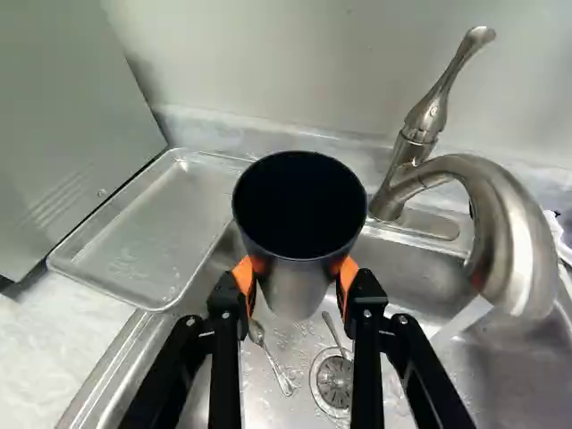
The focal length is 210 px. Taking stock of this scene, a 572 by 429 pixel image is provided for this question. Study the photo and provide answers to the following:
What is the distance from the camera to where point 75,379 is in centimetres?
24.3

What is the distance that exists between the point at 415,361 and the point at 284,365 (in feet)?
1.350

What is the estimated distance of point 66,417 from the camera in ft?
0.721

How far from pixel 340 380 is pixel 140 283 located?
1.323 feet

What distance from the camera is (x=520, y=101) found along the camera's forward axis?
0.976 feet

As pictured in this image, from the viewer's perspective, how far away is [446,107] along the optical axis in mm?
244

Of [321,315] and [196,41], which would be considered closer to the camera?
[196,41]

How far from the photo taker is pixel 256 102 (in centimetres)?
40.9

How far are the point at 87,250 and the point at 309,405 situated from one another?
18.77 inches

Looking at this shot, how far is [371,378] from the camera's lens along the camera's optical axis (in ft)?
0.301

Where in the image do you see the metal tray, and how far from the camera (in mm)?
[165, 228], 378 mm

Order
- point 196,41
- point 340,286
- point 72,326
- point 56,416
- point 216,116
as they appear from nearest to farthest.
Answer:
point 340,286
point 56,416
point 72,326
point 196,41
point 216,116

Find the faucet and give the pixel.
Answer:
(518, 246)

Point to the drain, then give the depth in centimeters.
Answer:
(335, 383), 42.1 centimeters

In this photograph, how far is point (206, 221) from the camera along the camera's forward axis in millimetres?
388

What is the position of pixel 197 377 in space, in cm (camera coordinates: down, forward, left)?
(28.9, 39.8, 17.9)

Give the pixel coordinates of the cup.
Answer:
[294, 286]

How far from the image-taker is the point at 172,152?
48.3 centimetres

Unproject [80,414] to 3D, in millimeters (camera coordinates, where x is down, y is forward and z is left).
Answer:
(210, 223, 234)

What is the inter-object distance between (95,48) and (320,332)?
636mm

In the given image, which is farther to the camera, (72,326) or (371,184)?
(371,184)
